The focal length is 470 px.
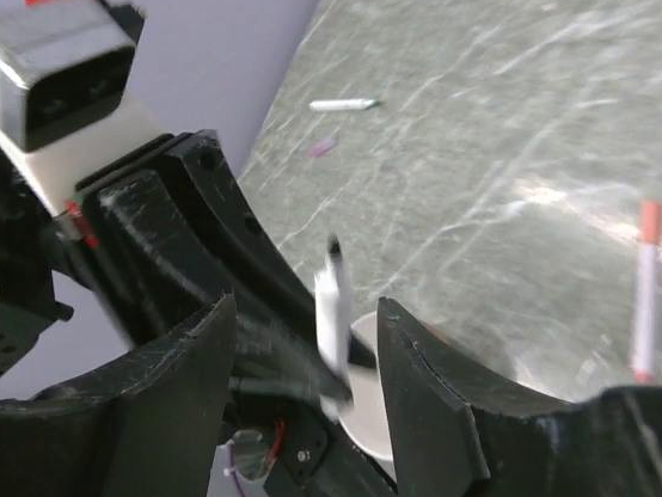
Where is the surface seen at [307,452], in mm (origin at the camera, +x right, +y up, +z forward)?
(-24, -210, 482)

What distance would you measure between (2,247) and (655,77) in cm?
43.2

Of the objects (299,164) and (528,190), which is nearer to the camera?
(528,190)

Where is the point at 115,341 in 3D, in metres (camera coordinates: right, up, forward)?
(-0.339, -0.145, 0.726)

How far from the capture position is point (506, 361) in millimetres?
378

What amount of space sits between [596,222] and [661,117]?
8.4 centimetres

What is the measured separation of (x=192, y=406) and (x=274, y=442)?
1.468ft

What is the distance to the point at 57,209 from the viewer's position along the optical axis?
0.170 m

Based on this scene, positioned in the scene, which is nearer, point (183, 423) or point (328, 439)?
point (183, 423)

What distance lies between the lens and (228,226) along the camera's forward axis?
194 mm

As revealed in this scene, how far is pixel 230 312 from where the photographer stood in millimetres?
141

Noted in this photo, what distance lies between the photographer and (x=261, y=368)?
189 millimetres

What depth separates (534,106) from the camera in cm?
40.2

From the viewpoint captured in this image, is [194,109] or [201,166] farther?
[194,109]

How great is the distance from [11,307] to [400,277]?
1.058 feet

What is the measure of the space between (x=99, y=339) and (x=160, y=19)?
1.531ft

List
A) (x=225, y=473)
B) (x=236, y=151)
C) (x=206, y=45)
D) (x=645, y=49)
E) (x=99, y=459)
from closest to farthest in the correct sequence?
(x=99, y=459)
(x=645, y=49)
(x=225, y=473)
(x=206, y=45)
(x=236, y=151)

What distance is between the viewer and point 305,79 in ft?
2.032

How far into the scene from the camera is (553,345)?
1.171 feet

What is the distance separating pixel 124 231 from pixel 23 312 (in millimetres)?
131

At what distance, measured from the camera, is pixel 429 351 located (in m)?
0.097

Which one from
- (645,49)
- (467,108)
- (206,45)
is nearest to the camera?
(645,49)

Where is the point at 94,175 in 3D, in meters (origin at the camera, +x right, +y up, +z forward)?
(-0.090, 0.028, 0.175)
